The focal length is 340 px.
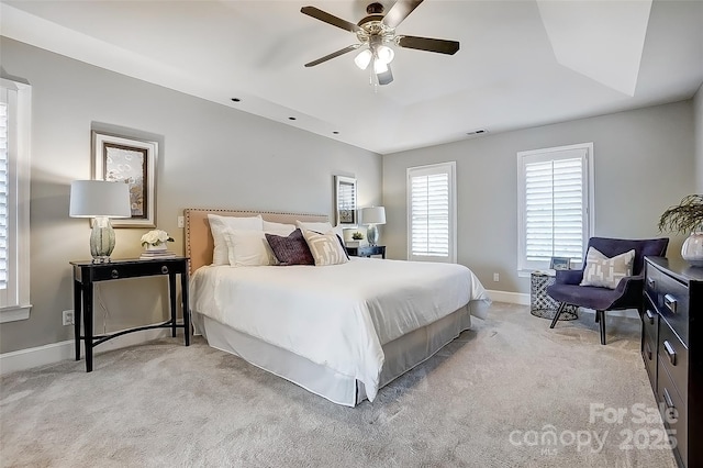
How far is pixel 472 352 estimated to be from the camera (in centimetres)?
292

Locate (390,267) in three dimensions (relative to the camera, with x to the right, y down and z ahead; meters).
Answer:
(0.37, 0.32, 3.19)

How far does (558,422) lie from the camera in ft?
6.10

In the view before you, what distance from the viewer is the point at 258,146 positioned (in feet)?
14.0

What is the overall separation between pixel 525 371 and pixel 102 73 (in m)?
4.36

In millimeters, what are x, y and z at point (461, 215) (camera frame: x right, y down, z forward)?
(1745, -286, 5297)

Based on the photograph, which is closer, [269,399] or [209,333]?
[269,399]

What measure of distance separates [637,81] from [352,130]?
3176 mm

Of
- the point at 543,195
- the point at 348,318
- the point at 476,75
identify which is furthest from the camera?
the point at 543,195

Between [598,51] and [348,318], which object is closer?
[348,318]

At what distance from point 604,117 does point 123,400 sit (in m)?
5.58

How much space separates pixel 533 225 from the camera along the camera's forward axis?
4.62 metres

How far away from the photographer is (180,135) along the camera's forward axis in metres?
3.55

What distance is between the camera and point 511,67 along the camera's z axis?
3408 mm

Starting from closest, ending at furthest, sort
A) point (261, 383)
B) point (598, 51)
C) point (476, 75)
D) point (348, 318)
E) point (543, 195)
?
point (348, 318) < point (261, 383) < point (598, 51) < point (476, 75) < point (543, 195)

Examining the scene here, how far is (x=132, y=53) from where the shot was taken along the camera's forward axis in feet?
9.13

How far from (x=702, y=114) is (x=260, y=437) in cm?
471

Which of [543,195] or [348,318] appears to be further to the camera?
[543,195]

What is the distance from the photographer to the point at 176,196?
351 centimetres

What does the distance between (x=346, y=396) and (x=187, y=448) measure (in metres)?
0.88

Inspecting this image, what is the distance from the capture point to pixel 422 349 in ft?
8.81

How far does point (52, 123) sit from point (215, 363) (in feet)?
7.81

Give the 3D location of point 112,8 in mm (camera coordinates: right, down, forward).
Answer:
(-1690, -1597, 2371)
